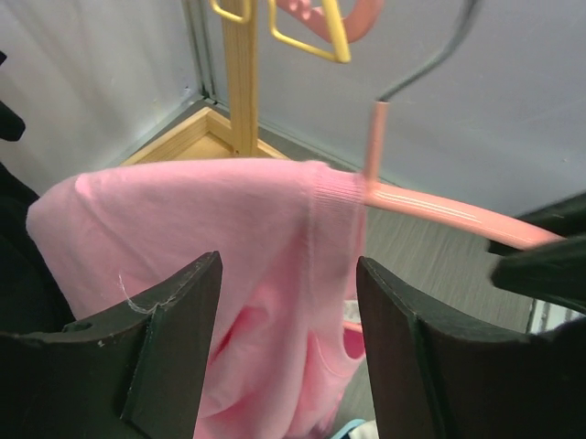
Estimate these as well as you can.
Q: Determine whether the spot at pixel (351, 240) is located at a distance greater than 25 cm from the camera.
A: No.
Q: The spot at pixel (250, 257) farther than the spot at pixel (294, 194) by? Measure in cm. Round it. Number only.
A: 3
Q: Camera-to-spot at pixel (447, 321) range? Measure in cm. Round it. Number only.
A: 8
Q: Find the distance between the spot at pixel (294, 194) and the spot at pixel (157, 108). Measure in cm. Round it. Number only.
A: 67
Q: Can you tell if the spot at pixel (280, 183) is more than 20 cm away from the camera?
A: No.
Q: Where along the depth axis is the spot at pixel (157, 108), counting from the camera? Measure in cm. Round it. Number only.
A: 71
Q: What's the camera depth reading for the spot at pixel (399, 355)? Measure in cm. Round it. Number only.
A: 9
